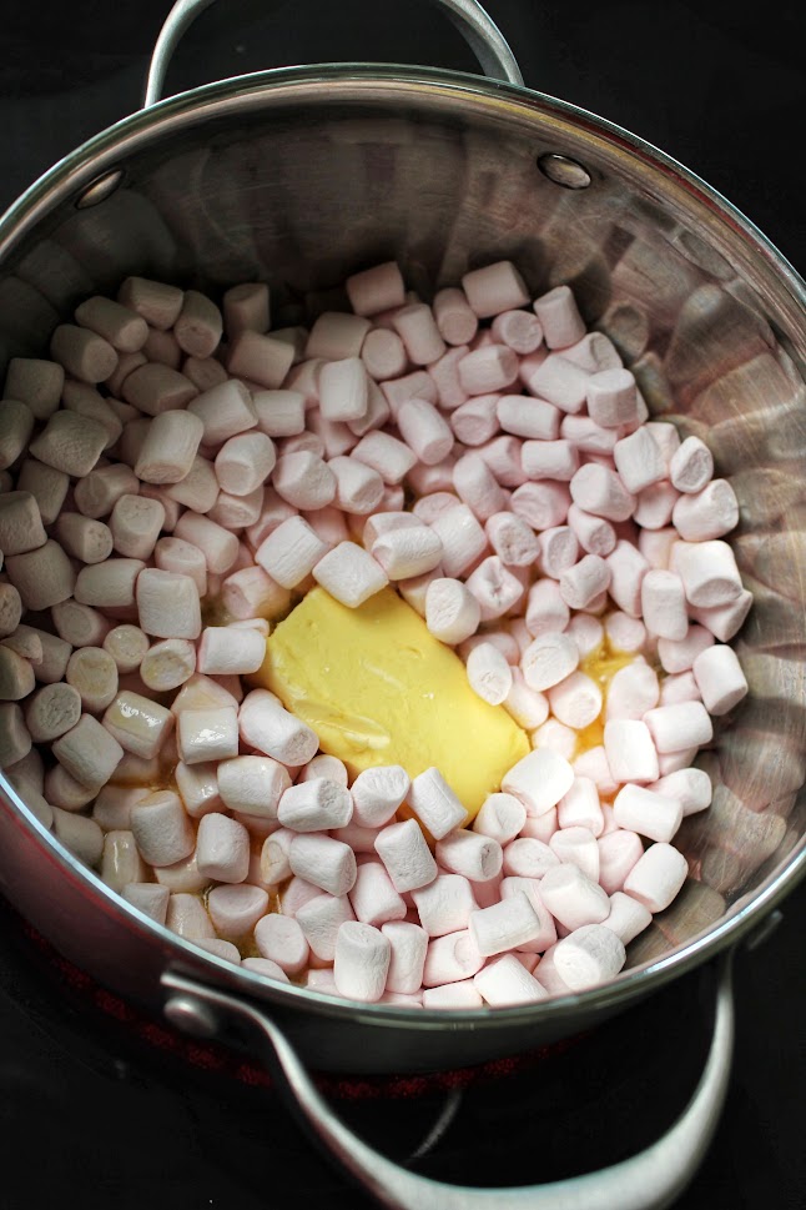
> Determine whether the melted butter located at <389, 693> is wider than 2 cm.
yes
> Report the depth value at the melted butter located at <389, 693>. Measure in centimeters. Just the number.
34.4
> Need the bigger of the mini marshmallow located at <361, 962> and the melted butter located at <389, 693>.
melted butter
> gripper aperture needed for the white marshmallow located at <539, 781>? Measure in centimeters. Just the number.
1.1
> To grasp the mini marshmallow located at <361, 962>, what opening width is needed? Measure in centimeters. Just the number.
1.0
